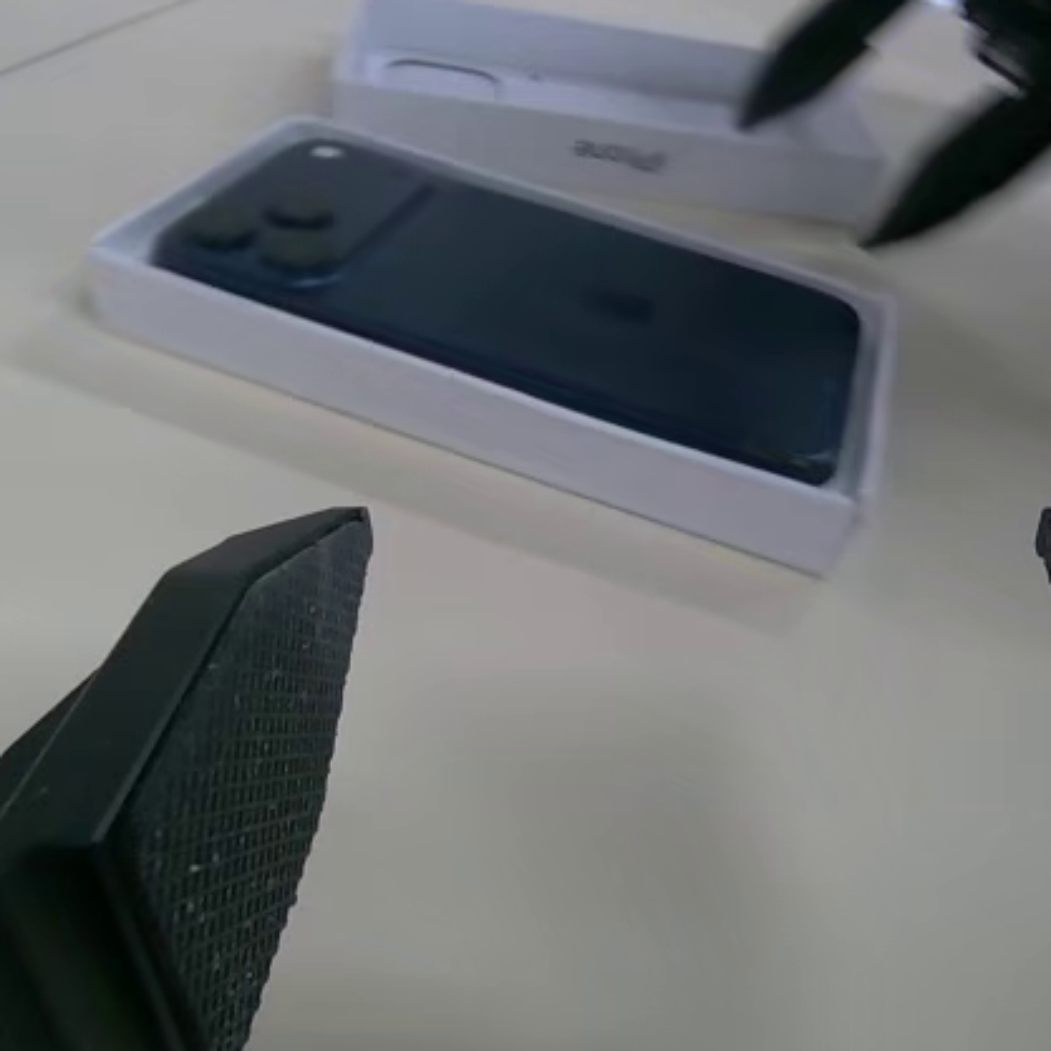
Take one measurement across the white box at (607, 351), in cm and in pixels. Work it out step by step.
Actual span ~ 16.7 cm
Edges: (160, 200), (881, 444)
Apparent span = sqrt((881 - 160)**2 + (444 - 200)**2) = 761 px
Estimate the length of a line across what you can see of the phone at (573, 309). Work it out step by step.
Actual span ~ 15.0 cm
Edges: (221, 192), (850, 401)
Apparent span = sqrt((850 - 221)**2 + (401 - 192)**2) = 663 px
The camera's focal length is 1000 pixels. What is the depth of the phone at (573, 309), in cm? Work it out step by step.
Depth = focal length * actual span / apparent span = 1000 * 15.0 / 663 = 22.6 cm
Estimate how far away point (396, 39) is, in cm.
37.3
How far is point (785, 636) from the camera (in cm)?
19.0
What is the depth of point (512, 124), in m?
0.315
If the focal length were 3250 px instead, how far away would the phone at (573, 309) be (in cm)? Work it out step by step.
Depth = focal length * actual span / apparent span = 3250 * 15.0 / 663 = 73.5 cm
